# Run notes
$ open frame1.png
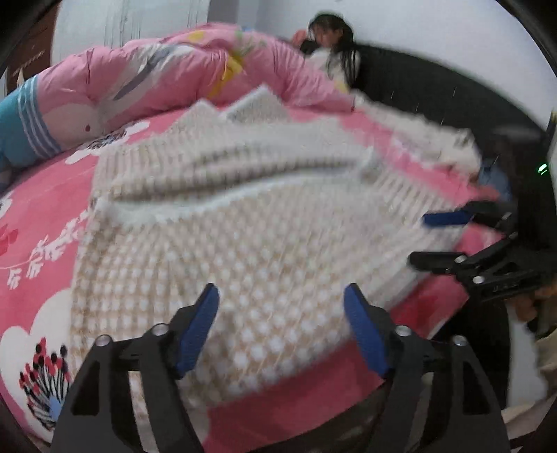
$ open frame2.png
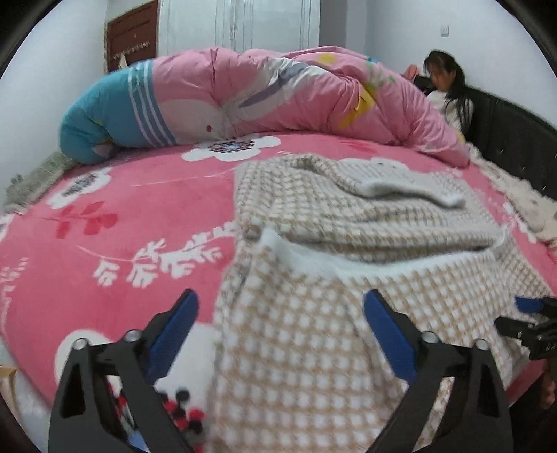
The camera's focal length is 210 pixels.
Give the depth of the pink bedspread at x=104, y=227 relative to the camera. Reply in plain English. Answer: About 9.3 inches from the camera.
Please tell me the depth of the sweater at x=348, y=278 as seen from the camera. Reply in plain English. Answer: Estimated at 6.4 inches.
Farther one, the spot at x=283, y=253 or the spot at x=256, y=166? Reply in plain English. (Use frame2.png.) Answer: The spot at x=256, y=166 is the more distant one.
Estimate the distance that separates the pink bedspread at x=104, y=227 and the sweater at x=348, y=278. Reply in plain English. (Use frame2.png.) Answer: Looks like 12.6 inches.
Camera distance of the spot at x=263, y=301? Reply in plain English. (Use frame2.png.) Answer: Roughly 5.6 inches.
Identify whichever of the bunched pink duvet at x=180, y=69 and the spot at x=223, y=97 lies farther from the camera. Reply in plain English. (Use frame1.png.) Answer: That would be the spot at x=223, y=97.
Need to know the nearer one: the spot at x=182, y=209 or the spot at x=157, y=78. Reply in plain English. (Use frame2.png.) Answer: the spot at x=182, y=209
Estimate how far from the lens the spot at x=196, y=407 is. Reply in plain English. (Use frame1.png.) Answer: The depth is 3.2 inches.
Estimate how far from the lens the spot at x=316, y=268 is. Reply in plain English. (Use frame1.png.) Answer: 6.0 inches from the camera.
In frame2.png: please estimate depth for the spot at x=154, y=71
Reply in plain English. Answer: Approximately 14.0 inches.
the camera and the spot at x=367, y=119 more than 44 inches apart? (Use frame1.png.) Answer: no
